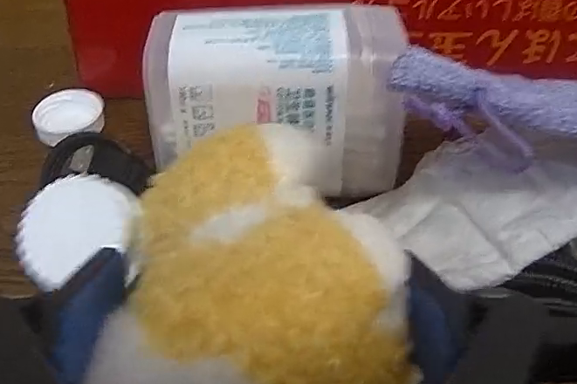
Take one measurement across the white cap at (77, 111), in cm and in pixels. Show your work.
Real size: about 3.1 cm
Edges: (33, 125), (103, 104)
Apparent size = sqrt((103 - 33)^2 + (125 - 104)^2) = 73 px
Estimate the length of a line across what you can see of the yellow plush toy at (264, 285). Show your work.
Real size: about 5.4 cm
Edges: (131, 294), (406, 277)
Apparent size = sqrt((406 - 131)^2 + (294 - 277)^2) = 276 px
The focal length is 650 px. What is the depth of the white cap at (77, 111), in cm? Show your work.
Distance = focal length * real size / apparent size = 650 * 3.1 / 73 = 27.6 cm
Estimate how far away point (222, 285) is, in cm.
11.9
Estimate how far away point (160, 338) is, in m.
0.114
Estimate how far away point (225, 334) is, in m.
0.112
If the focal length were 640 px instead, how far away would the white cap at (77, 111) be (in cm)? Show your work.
Distance = focal length * real size / apparent size = 640 * 3.1 / 73 = 27.2 cm
